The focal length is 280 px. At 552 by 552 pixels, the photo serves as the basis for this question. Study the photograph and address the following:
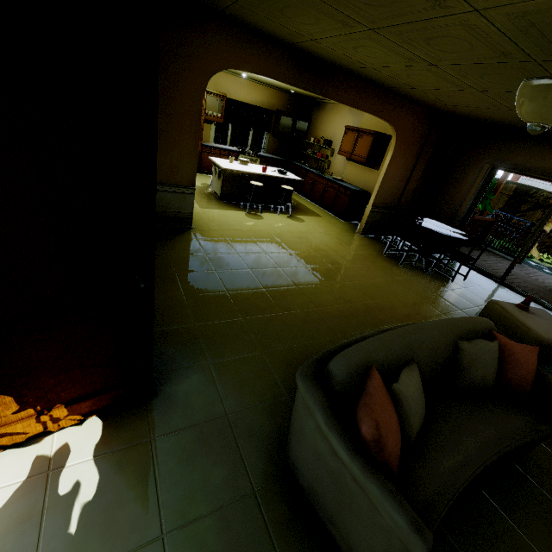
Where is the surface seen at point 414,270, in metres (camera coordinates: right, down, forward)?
(2.72, -0.11, 5.43)

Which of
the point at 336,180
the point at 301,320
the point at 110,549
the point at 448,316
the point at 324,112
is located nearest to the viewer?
the point at 110,549

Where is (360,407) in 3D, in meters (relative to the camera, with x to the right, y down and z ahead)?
(0.40, 0.62, 1.29)

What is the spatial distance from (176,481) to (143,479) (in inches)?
7.0

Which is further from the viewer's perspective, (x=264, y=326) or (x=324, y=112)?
(x=324, y=112)

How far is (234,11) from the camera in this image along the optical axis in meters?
3.04

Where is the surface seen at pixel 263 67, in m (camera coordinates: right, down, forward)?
(-0.18, -2.96, 3.93)

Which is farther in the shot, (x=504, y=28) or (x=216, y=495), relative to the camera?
(x=504, y=28)

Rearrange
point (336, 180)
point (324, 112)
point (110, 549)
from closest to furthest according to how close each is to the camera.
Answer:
point (110, 549) < point (336, 180) < point (324, 112)

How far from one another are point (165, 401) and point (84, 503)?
64 centimetres

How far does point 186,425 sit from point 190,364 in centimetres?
52

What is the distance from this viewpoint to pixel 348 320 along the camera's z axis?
3385mm

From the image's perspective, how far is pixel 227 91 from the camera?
822 cm

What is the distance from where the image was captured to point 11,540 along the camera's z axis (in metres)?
1.24

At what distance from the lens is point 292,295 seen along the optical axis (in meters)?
3.59

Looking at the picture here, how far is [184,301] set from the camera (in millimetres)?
2977

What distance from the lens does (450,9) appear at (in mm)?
1914

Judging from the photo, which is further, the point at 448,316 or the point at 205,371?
the point at 448,316

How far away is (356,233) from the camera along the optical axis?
6.75 meters

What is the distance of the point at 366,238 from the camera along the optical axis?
6555 mm

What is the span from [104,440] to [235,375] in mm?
954

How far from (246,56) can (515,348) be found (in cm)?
451

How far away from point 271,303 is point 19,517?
246cm
